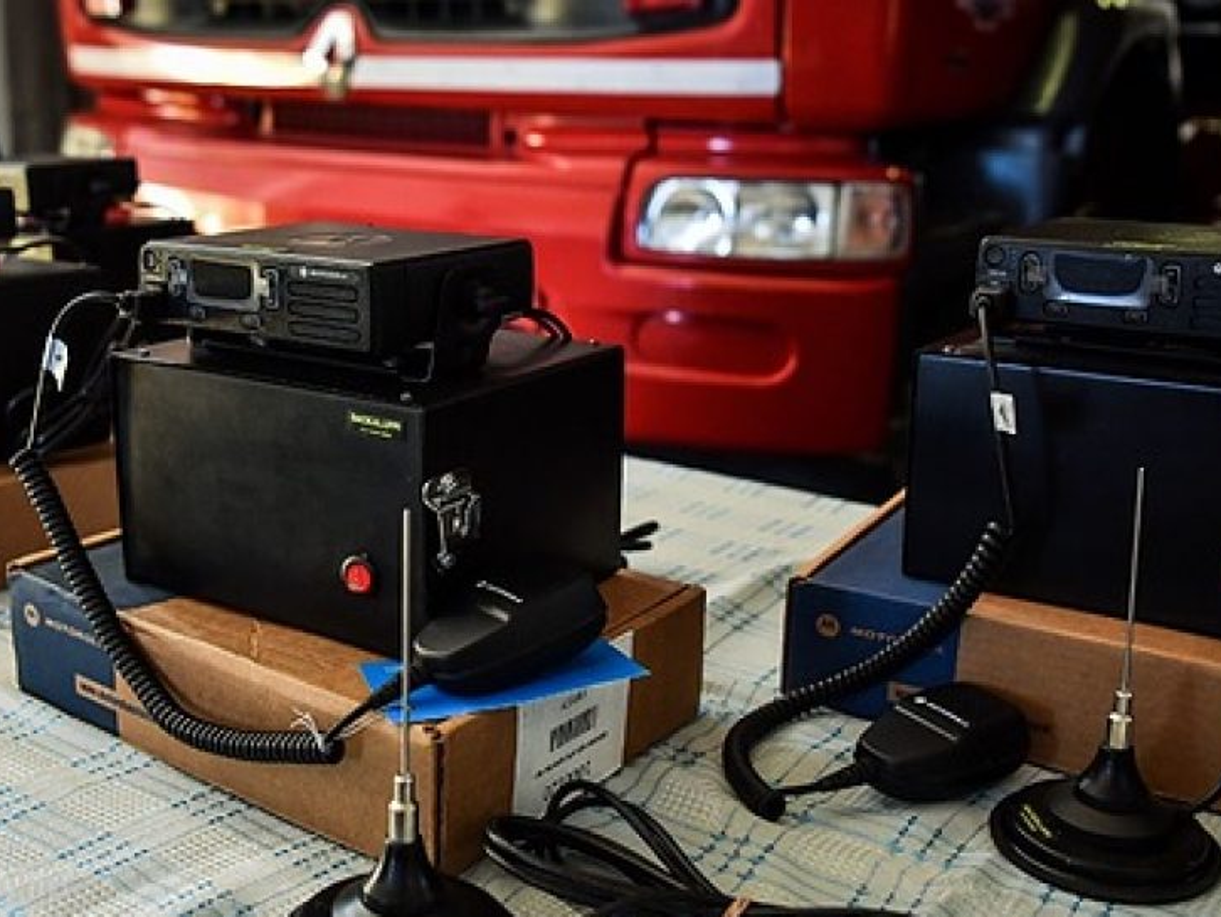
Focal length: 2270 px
Operator: Length of the black metal box near (350, 473) (longest side)?
Robot: About 25.4cm, I think.
Operator: need width of the magnetic mount antenna near (1110, 810)
Robot: 9.7cm
Operator: Kindly provide the distance between the black metal box near (350, 473) and the coiled black cable near (905, 641).
Robot: I get 30.4cm.
